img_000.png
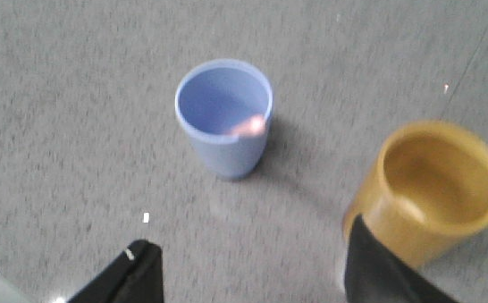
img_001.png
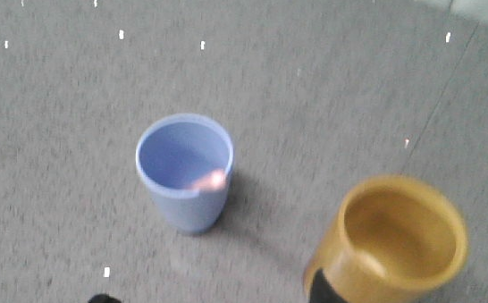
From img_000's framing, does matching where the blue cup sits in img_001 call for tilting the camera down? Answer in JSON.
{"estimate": "no"}
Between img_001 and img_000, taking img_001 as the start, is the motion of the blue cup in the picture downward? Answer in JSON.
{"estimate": "no"}
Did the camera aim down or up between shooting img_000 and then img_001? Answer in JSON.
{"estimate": "up"}
